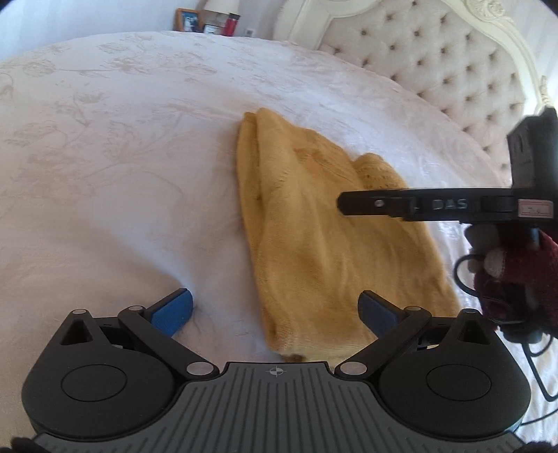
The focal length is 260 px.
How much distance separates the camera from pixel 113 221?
0.144 meters

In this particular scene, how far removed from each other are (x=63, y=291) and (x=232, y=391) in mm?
109

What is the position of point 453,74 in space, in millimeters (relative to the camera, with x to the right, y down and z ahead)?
(921, -819, 910)

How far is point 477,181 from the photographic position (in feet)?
2.473

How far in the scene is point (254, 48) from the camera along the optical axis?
678 mm

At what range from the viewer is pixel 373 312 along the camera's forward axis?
114 mm

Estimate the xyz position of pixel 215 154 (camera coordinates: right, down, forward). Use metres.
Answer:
(-0.055, -0.073, 0.229)

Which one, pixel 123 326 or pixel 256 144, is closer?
pixel 123 326

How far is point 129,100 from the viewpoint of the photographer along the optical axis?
24.6 centimetres

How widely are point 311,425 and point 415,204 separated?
0.163 meters

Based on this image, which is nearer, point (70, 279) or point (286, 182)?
point (70, 279)

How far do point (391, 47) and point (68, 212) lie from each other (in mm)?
1461

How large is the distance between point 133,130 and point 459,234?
1.559 ft

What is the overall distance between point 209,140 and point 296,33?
1359 millimetres

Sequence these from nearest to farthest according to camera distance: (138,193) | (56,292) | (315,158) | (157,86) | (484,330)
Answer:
(484,330)
(56,292)
(138,193)
(315,158)
(157,86)

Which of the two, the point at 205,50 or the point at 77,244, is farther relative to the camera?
the point at 205,50

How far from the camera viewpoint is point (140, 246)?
141mm

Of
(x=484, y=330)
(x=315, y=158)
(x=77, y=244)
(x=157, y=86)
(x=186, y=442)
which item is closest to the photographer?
(x=186, y=442)

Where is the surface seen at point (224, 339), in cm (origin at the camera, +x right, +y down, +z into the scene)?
(-2.6, 5.4, 12.3)

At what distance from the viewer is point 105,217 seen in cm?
14.3

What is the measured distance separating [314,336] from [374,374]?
0.216 feet

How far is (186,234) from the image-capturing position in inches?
6.37

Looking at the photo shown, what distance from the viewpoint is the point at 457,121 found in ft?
3.401
